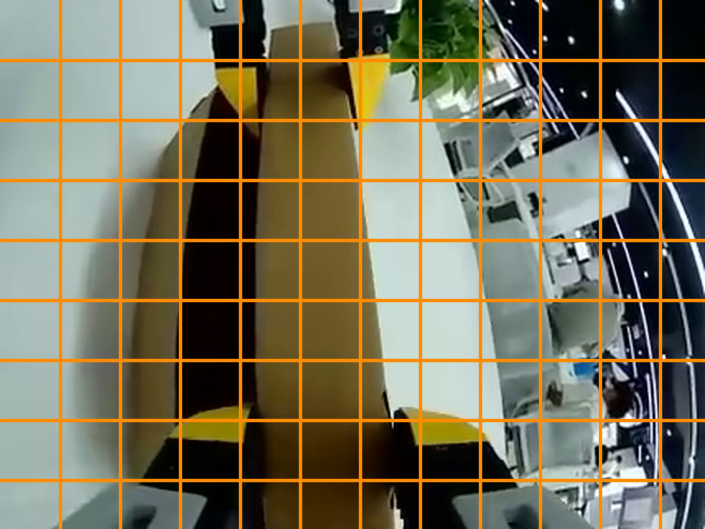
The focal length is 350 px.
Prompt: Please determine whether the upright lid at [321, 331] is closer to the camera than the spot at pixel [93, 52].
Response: yes

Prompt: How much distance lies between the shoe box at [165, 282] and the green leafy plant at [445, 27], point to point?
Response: 23.4 inches

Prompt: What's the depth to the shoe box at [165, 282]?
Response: 6.8 inches

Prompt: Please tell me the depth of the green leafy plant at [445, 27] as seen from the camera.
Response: 19.3 inches

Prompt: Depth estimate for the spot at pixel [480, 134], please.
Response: 92.8 inches

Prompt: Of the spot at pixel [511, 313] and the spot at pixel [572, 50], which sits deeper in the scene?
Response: the spot at pixel [572, 50]

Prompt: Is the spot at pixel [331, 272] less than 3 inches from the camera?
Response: no

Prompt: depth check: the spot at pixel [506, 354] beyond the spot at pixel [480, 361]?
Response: yes

